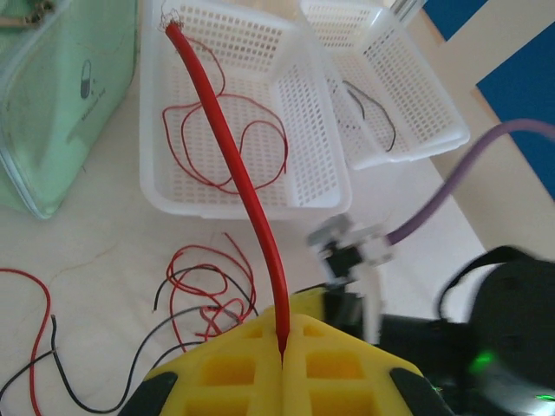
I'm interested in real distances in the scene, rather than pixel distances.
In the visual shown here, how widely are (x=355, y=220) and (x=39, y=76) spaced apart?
46.3 cm

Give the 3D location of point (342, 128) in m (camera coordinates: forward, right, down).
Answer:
(0.575, 0.108, -0.133)

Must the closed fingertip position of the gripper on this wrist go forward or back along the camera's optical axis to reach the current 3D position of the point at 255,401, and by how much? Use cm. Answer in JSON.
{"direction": "back", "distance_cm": 3.8}

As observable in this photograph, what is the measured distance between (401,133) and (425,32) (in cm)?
23.5

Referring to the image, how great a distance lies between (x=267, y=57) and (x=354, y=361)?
600 millimetres

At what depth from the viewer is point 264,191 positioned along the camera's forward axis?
0.522m

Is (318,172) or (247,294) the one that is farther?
(318,172)

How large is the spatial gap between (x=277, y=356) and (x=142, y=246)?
39.6 cm

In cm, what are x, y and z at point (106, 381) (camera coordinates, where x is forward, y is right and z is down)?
(35.7, -18.2, 18.5)

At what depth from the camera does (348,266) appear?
0.211 m

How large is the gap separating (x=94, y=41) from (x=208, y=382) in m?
0.363

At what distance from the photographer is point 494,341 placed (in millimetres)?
144

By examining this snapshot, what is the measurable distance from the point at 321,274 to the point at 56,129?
14.79 inches

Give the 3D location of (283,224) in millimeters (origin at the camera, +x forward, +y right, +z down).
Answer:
(519, 8, 25)

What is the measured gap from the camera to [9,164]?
0.266 m

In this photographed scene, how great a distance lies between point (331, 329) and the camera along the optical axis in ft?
0.266

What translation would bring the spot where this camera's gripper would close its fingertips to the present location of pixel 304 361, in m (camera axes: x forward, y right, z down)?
(-0.026, 0.004, -0.004)

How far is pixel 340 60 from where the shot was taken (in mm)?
729

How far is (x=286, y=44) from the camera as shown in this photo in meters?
0.577

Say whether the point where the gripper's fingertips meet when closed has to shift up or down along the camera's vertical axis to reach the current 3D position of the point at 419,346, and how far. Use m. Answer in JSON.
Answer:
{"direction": "down", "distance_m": 0.052}

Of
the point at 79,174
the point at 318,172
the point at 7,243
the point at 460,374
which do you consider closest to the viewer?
the point at 460,374

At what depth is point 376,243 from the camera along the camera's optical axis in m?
0.204

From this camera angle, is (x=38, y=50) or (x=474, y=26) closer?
(x=38, y=50)

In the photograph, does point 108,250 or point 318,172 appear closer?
point 108,250

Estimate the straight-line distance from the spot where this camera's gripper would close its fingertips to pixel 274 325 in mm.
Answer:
11

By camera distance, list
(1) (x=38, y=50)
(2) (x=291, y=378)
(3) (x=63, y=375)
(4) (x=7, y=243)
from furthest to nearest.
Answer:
(4) (x=7, y=243)
(3) (x=63, y=375)
(1) (x=38, y=50)
(2) (x=291, y=378)

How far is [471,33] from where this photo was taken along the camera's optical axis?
0.659 metres
